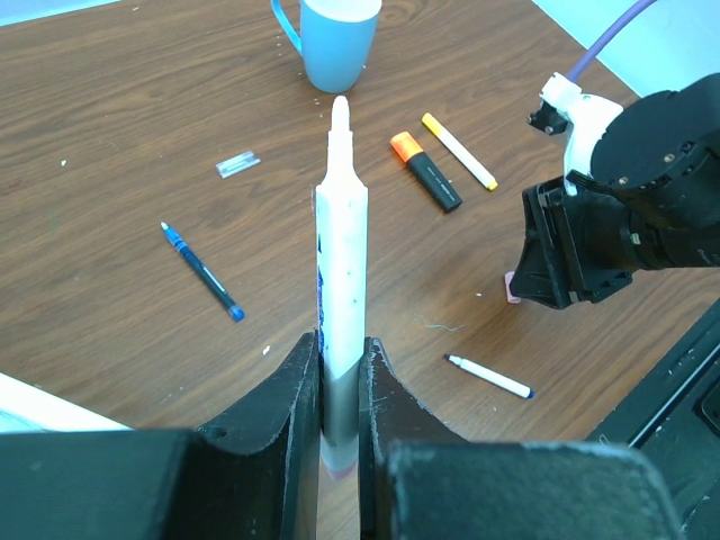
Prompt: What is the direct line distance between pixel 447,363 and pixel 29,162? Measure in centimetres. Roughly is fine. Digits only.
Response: 44

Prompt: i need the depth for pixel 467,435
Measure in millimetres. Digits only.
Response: 377

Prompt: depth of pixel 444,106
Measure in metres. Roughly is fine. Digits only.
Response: 0.55

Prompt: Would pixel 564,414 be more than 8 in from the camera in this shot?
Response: yes

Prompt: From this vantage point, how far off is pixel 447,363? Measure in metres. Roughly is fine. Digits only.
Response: 0.40

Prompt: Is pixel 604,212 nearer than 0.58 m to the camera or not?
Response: yes

